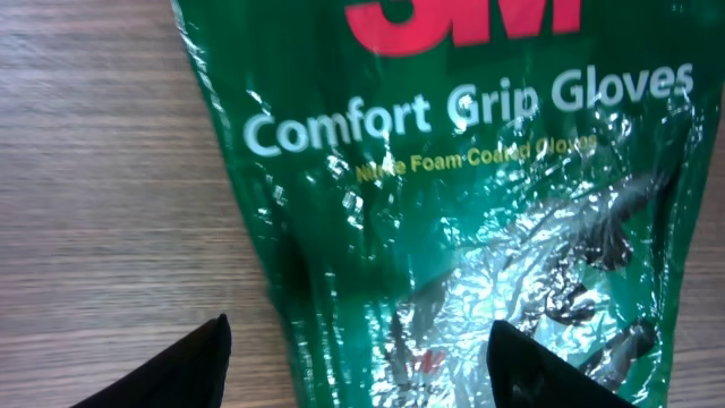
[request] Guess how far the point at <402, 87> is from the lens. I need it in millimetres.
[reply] 96
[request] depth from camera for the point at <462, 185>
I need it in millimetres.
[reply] 104
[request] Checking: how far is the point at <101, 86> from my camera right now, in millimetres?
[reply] 93
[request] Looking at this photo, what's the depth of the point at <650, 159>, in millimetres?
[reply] 112
